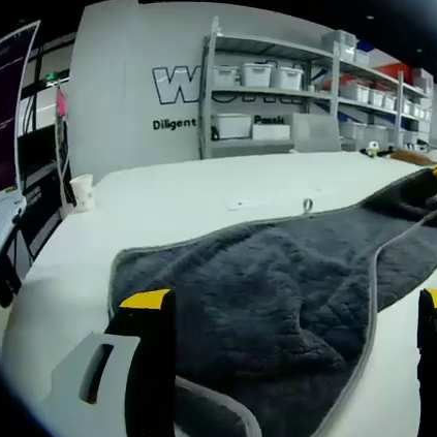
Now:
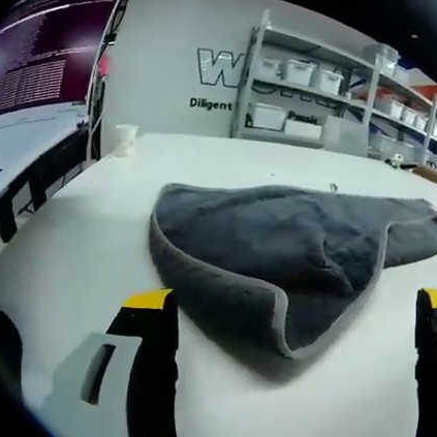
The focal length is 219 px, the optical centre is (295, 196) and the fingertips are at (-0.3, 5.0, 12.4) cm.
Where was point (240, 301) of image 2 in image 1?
[210, 421]
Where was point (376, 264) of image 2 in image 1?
[369, 317]
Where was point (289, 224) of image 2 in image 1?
[258, 281]
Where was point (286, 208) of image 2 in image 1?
[253, 253]
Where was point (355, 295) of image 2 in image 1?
[351, 369]
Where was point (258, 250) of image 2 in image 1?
[224, 333]
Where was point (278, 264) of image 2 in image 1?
[249, 355]
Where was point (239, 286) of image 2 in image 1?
[204, 405]
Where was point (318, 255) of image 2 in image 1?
[295, 339]
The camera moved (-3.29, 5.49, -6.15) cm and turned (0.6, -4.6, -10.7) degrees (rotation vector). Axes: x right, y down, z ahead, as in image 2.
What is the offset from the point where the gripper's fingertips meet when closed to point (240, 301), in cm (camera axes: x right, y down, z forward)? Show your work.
Match in image 1: (210, 421)
Lens distortion: too large to triangulate
Depth by eye ≈ 13.5 cm
Right of the camera ≈ -3.8 cm
Down from the camera ≈ 7.2 cm
From the fingertips = (right, down, depth) - fingertips = (-3.8, 7.2, 13.5) - (-0.3, 5.0, 12.4) = (-3.5, 2.2, 1.1) cm
Between the fingers? no
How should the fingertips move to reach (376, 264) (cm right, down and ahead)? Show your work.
Match in image 1: (369, 317)
Lens distortion: too large to triangulate
Depth by eye ≈ 21.9 cm
Right of the camera ≈ 8.8 cm
Down from the camera ≈ 7.4 cm
From the fingertips = (right, down, depth) - fingertips = (8.8, 7.4, 21.9) - (-0.3, 5.0, 12.4) = (9.1, 2.4, 9.5) cm
Between the fingers? no
